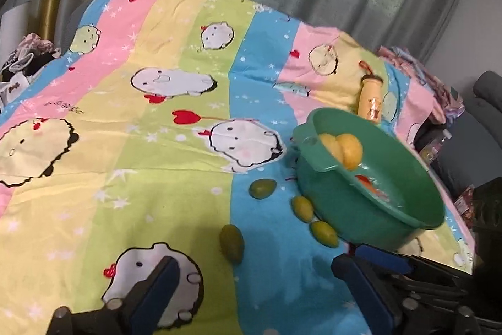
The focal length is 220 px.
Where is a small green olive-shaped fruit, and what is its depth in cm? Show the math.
Position in the image: (232, 242)
Endpoints: (229, 224), (235, 264)
Size in the image = sqrt((235 - 229)^2 + (264 - 224)^2) = 40 px
True size: about 3.2 cm
Distance = focal length * true size / size in the image = 220 * 3.2 / 40 = 17.6 cm
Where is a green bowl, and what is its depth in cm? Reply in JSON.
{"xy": [385, 220], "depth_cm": 16.3}
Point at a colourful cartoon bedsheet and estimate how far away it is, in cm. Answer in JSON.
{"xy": [176, 96], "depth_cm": 29.7}
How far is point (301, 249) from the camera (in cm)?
19.3
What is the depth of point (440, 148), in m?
0.618
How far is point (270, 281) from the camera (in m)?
0.162
